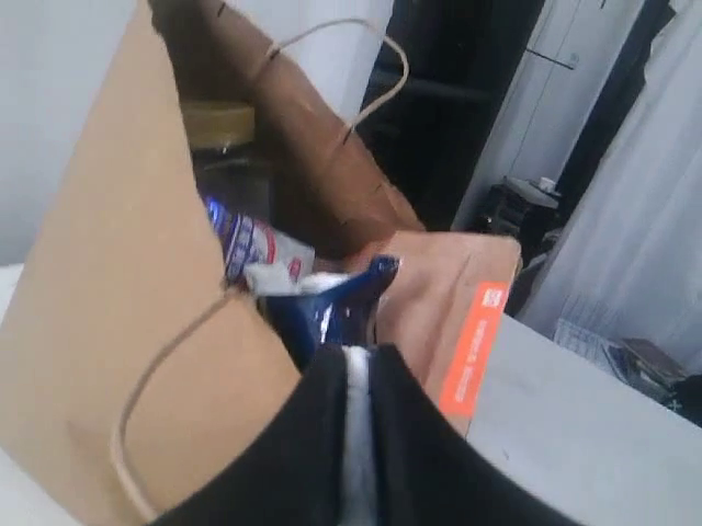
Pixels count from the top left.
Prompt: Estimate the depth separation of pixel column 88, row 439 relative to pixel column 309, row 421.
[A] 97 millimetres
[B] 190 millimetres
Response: B

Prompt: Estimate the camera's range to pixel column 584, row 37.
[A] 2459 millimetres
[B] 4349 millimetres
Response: A

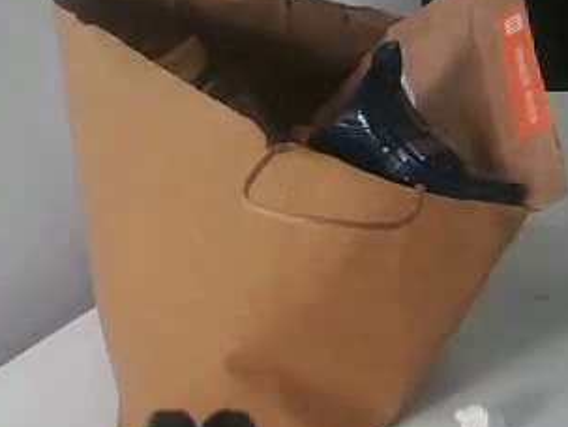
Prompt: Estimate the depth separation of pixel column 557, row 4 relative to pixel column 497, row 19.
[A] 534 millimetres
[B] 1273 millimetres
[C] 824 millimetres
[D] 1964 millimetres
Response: D

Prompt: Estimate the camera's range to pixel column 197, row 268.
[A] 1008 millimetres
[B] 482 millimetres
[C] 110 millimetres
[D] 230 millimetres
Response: B

